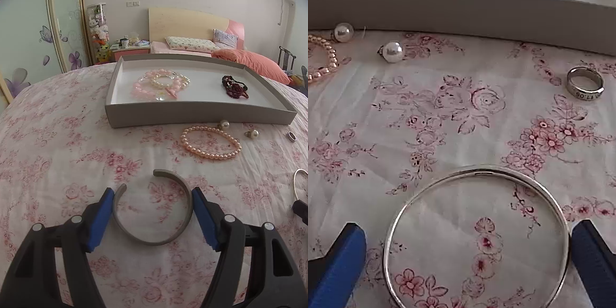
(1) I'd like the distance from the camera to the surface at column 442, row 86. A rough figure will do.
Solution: 0.17 m
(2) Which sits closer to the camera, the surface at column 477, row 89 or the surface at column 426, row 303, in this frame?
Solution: The surface at column 426, row 303
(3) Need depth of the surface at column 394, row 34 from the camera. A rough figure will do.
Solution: 0.20 m
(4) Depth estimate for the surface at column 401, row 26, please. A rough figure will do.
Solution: 0.19 m
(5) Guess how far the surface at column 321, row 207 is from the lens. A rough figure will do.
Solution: 0.13 m
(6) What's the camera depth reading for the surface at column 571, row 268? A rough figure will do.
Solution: 0.11 m
